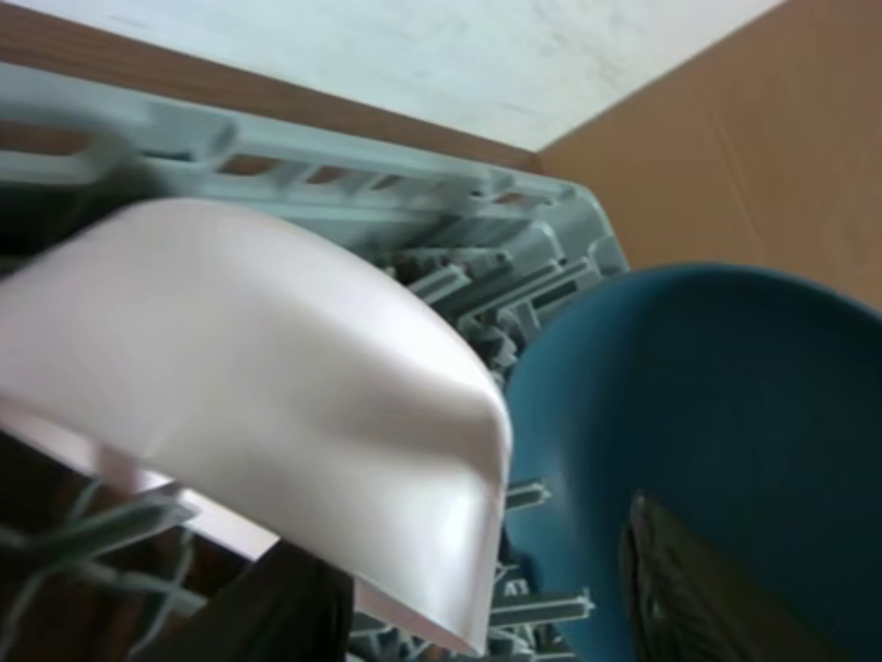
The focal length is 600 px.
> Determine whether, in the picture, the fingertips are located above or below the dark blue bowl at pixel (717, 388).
Below.
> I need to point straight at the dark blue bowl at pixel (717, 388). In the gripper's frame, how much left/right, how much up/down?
3.8 inches to the right, 2.1 inches down.
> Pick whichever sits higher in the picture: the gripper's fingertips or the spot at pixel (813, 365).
The spot at pixel (813, 365).
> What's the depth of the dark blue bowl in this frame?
9.6 inches.
